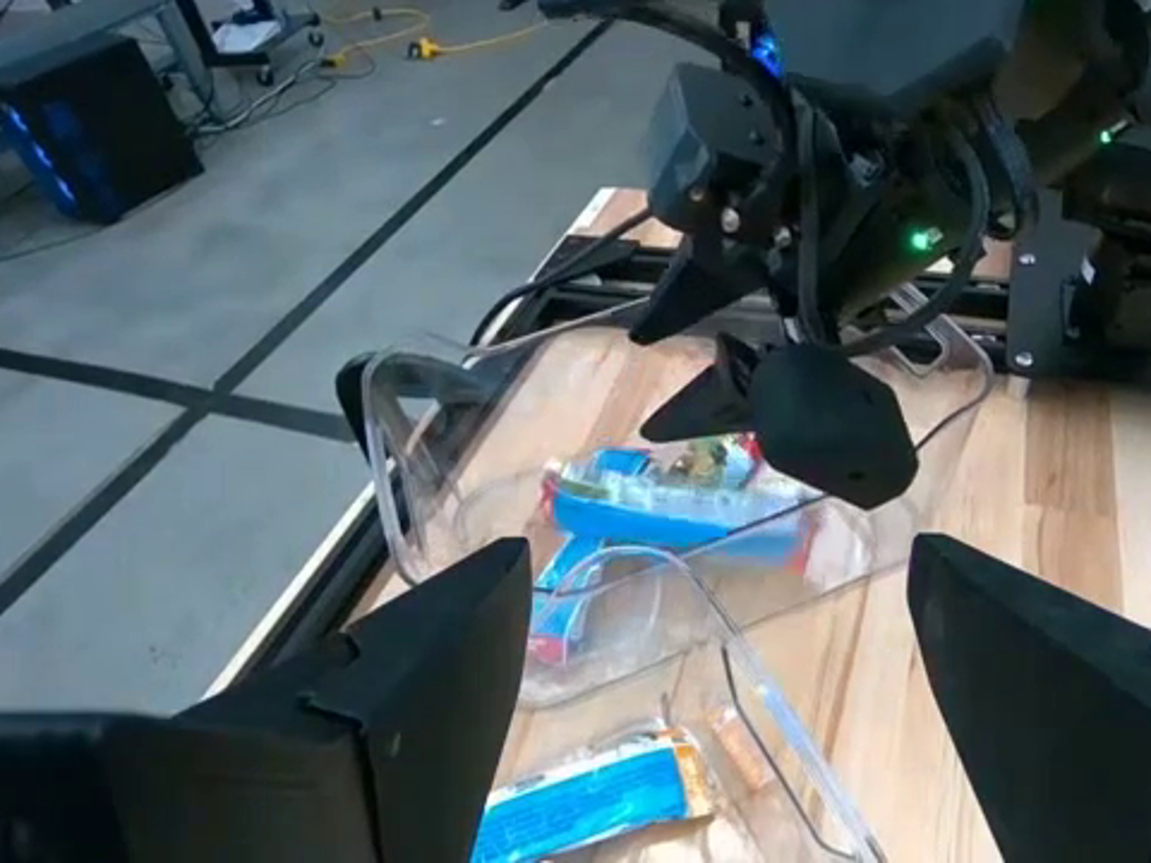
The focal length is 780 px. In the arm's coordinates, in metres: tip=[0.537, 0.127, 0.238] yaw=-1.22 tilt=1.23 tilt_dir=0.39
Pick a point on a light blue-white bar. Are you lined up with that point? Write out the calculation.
Light blue-white bar: at (591, 804)
Spot straight below the gripper: below the image
Gap right in the image ≈ -0.057 m
Gap up in the image ≈ 0.063 m
Image right, in the arm's axes = (cos(yaw), sin(yaw)) = (cos(-1.22), sin(-1.22)) = (0.344, -0.939)
Image up, in the arm's axes = (-sin(yaw), cos(yaw)) = (0.939, 0.344)
Move = gap right * image right + gap up * image up = -0.057 * (0.344, -0.939) + 0.063 * (0.939, 0.344) = (0.040, 0.075) m
Target = tip + move = (0.537, 0.127) + (0.040, 0.075) = (0.577, 0.202) m
Length of the move = sqrt(0.040^2 + 0.075^2) = 0.085 m
Lined up (within 0.02 m)? 0.085 >= 0.02, so no
